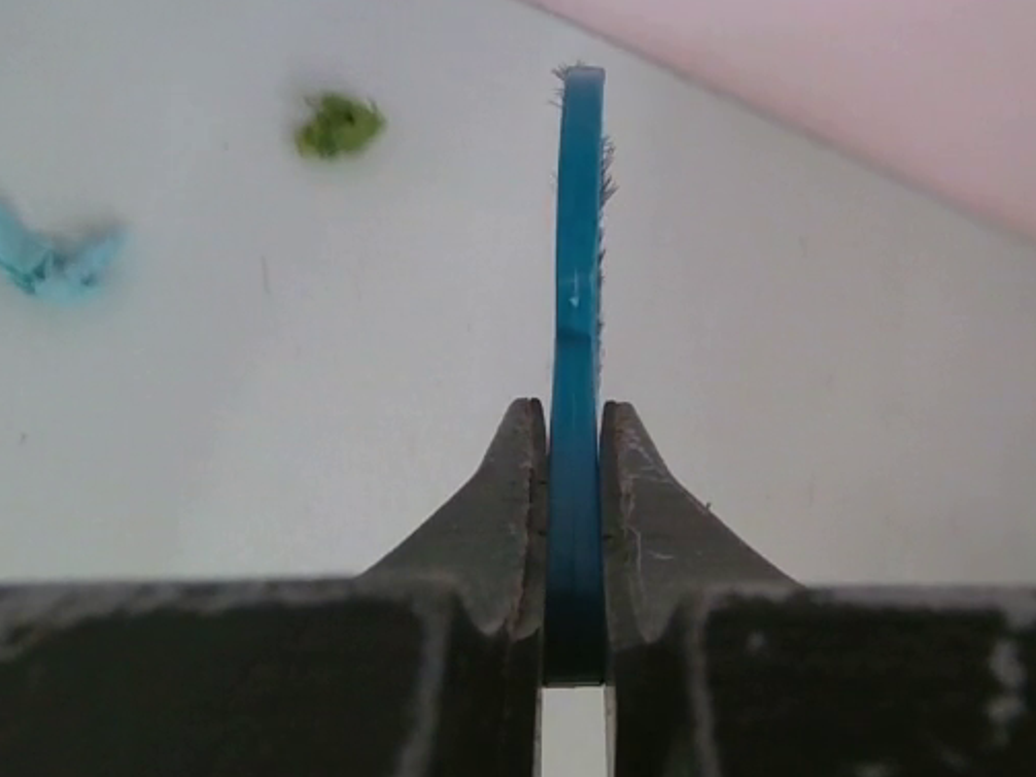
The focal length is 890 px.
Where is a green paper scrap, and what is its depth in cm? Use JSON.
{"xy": [336, 124], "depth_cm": 46.9}
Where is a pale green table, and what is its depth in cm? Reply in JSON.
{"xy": [954, 501], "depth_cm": 54.7}
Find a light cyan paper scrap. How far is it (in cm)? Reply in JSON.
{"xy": [21, 244], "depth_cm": 38.6}
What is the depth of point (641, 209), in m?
0.534
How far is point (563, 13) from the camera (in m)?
0.554
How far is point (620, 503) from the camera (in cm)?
9.7
